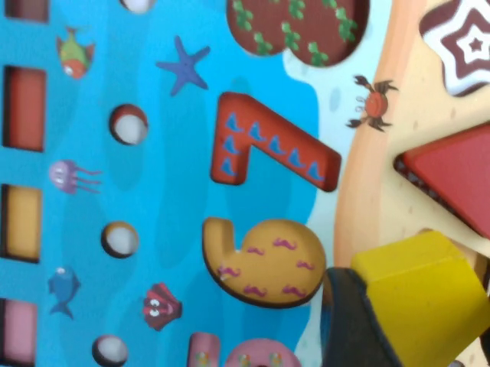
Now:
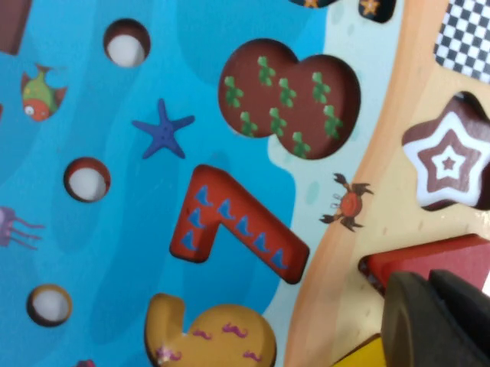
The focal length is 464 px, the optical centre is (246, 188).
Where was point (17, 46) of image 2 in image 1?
[47, 15]
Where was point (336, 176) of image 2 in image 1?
[356, 78]
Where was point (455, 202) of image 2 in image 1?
[487, 84]
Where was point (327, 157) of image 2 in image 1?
[344, 60]
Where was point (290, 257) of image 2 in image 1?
[324, 166]
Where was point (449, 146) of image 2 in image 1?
[474, 26]
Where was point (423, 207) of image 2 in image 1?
[454, 95]
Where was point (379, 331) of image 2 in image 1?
[426, 225]
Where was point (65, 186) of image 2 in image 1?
[112, 134]
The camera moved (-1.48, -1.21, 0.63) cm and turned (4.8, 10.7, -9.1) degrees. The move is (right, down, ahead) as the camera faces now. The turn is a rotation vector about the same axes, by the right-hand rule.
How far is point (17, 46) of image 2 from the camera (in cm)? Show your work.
In image 1: (47, 15)
Lens distortion: small
Without the rotation = (47, 15) rotated by (-4.8, -10.7, 9.1) degrees = (-27, 5)
Shift in x = -27 - 17 = -44 px
Pixels from centre = -27 - 246 = -273 px
Depth = (focal length × move right - pixels from centre × move ahead) / shift = (464 × (-1.48) - (-273) × 0.63) / (-44) = (-686.72 - (-171.99)) / (-44) = -514.73 / (-44) = 11.7 cm
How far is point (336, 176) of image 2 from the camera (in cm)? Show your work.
In image 1: (356, 78)
Lens distortion: small
Without the rotation = (356, 78) rotated by (-4.8, -10.7, 9.1) degrees = (279, 132)
Shift in x = 279 - 336 = -57 px
Pixels from centre = 279 - 246 = 33 px
Depth = (focal length × move right - pixels from centre × move ahead) / shift = (464 × (-1.48) - 33 × 0.63) / (-57) = (-686.72 - 20.79) / (-57) = -707.51 / (-57) = 12.4 cm
